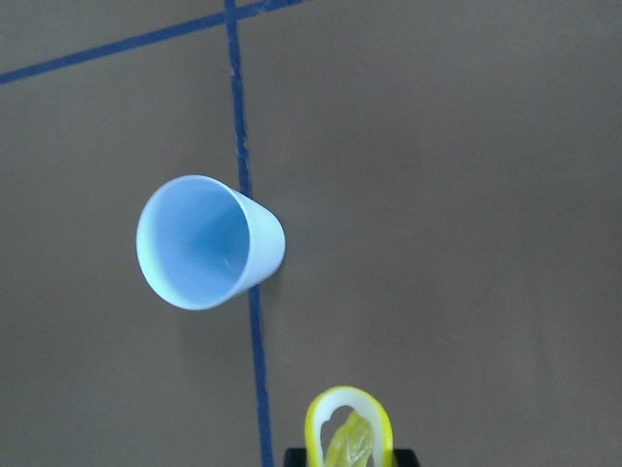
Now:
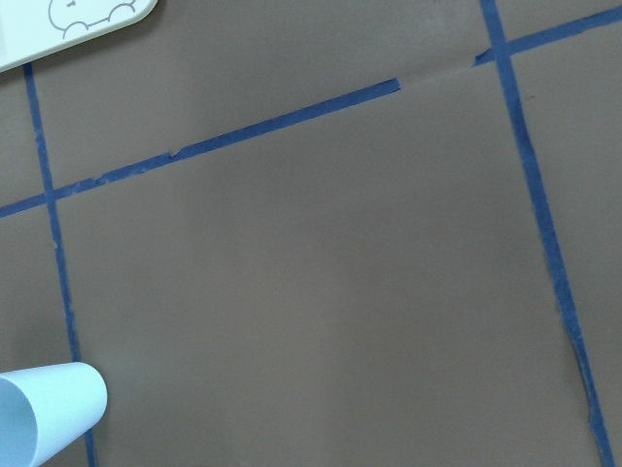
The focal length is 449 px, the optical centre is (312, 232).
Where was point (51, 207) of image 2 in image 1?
[231, 28]
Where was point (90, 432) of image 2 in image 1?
[257, 286]
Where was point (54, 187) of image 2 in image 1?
[237, 4]
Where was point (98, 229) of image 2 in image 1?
[289, 53]
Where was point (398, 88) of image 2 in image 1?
out of view
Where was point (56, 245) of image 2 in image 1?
[234, 72]
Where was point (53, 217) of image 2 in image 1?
[233, 40]
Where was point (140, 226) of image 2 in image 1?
[344, 50]
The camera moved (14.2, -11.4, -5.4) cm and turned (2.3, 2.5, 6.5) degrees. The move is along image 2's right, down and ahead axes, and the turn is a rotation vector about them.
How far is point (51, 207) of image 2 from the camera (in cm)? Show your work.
Same point in image 1: (231, 28)
Lens distortion: small
Corrected for the turn = (231, 28) rotated by (-2.3, -2.5, -6.5) degrees = (191, 59)
Shift in y = 59 - 207 = -148 px
Pixels from centre = 59 - 232 = -173 px
Depth = (focal length * move down - pixels from centre * move ahead) / shift = (449 * (-11.4) - (-173) * (-5.4)) / (-148) = (-5118.6 - 934.2) / (-148) = -6052.8 / (-148) = 40.9 cm
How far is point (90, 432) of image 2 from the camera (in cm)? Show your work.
Same point in image 1: (257, 286)
Lens distortion: small
Corrected for the turn = (257, 286) rotated by (-2.3, -2.5, -6.5) degrees = (244, 312)
Shift in x = 244 - 90 = 154 px
Pixels from centre = 244 - 312 = -68 px
Depth = (focal length * move right - pixels from centre * move ahead) / shift = (449 * 14.2 - (-68) * (-5.4)) / 154 = (6375.8 - 367.2) / 154 = 6008.6 / 154 = 39.0 cm
